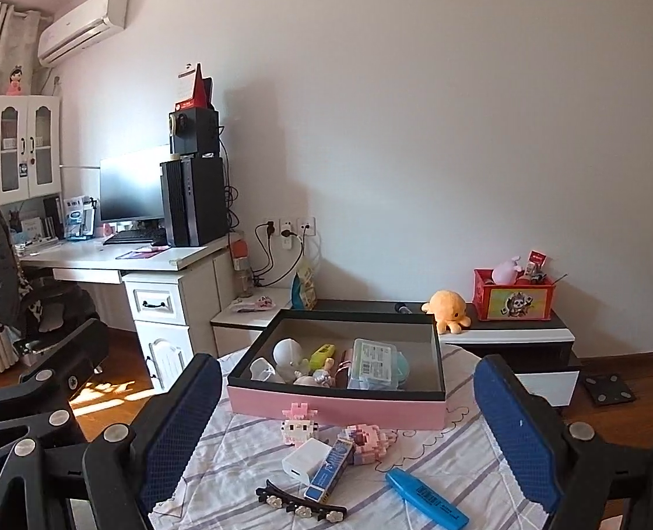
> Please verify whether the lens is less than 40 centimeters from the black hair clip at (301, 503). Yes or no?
Yes
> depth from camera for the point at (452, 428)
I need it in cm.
Approx. 39.8 centimeters
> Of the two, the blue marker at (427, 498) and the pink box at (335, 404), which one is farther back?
The pink box
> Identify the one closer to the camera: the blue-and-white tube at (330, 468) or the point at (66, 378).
The point at (66, 378)
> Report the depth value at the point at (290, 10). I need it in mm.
Approx. 1418 millimeters
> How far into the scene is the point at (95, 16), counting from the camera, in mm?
Approx. 1448 millimeters
